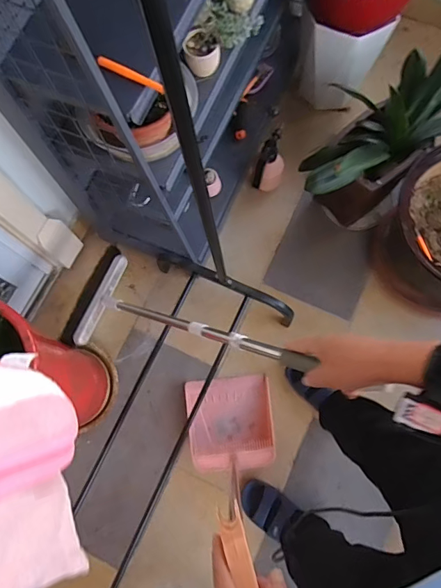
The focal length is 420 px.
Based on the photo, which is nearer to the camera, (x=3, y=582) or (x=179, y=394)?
(x=3, y=582)

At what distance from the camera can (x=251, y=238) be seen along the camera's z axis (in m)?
1.319

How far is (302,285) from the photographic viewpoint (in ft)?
4.177

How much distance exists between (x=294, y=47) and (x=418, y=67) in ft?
1.462

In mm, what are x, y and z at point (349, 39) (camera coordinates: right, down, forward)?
(343, -677, 1107)

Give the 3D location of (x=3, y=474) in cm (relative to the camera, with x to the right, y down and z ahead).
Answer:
(-9.1, 7.6, 17.5)

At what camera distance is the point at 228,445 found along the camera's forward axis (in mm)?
1185

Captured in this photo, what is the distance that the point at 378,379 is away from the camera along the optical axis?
44.1cm

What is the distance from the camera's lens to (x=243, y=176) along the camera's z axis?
4.268 ft

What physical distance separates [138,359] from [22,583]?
1.075 m

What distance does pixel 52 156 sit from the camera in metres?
0.880

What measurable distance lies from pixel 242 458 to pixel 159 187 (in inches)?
28.14

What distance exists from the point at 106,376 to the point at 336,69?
1.130 m

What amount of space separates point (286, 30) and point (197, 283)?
2.676ft

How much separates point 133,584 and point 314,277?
96.3cm

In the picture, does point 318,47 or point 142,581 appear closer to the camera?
point 142,581

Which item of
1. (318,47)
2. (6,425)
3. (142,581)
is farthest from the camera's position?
(318,47)

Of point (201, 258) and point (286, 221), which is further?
point (286, 221)

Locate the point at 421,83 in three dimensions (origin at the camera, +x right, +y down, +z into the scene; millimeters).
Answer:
(491, -516, 1019)

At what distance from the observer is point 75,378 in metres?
1.160

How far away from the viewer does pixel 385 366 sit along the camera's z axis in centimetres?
43.0

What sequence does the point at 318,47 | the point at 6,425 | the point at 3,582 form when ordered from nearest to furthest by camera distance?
1. the point at 3,582
2. the point at 6,425
3. the point at 318,47

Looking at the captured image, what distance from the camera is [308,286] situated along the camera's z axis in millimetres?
1271
